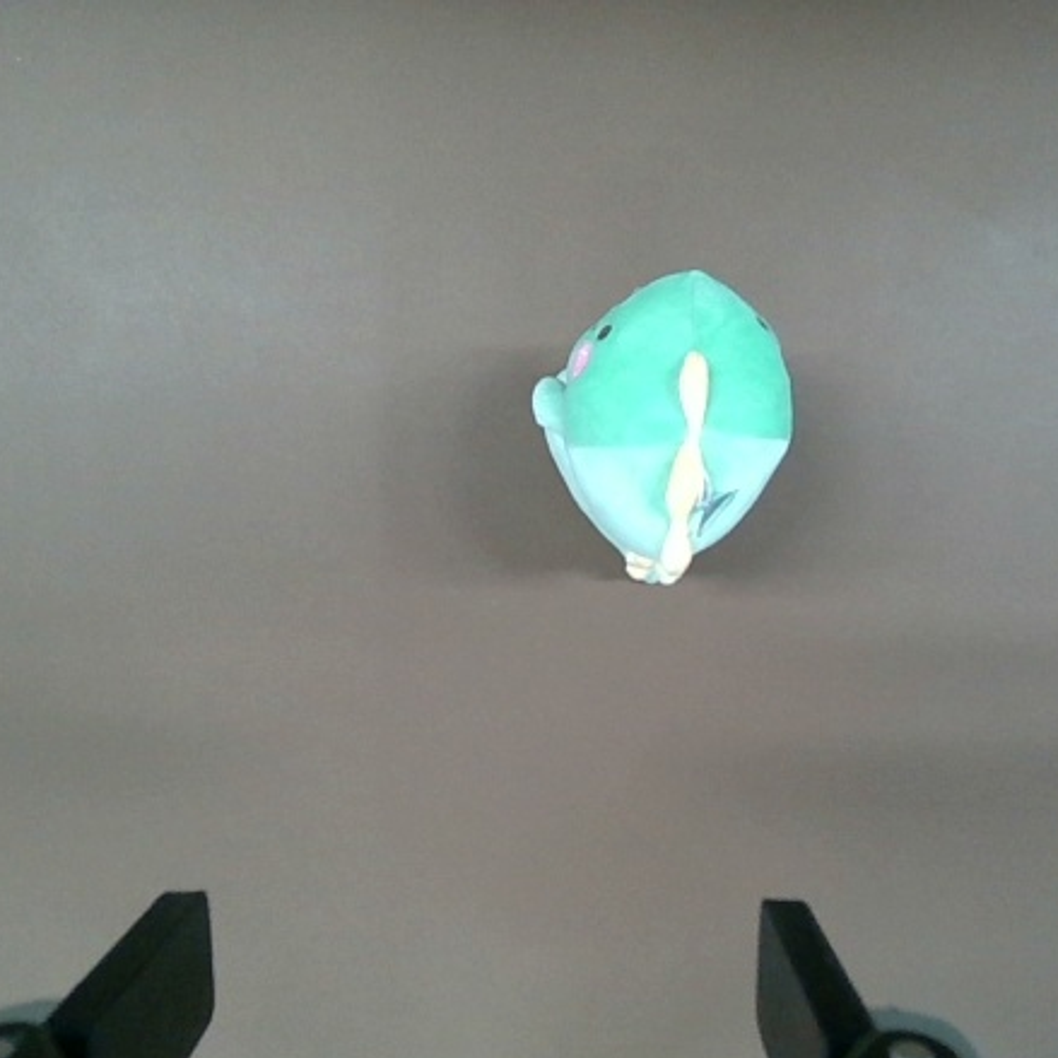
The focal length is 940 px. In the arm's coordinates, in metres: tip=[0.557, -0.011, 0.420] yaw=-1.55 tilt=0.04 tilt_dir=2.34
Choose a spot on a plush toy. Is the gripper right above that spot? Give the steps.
Plush toy: pixel (663, 422)
Going straight down, the gripper lands at: (550, 581)
Gap right in the picture ≈ 0.052 m
Gap up in the picture ≈ 0.093 m
Picture right, in the arm's axes = (cos(yaw), sin(yaw)) = (cos(-1.55), sin(-1.55)) = (0.021, -1.000)
Picture up, in the arm's axes = (-sin(yaw), cos(yaw)) = (1.000, 0.021)
Move = gap right × picture right + gap up × picture up = 0.052 × (0.021, -1.000) + 0.093 × (1.000, 0.021) = (0.094, -0.050) m
Goal = tip + move = (0.557, -0.011) + (0.094, -0.050) = (0.651, -0.061) m
Distance to move = √(0.094² + (-0.050)²) = 0.106 m
Lined up (within 0.02 m)? 0.106 ≥ 0.02, so no
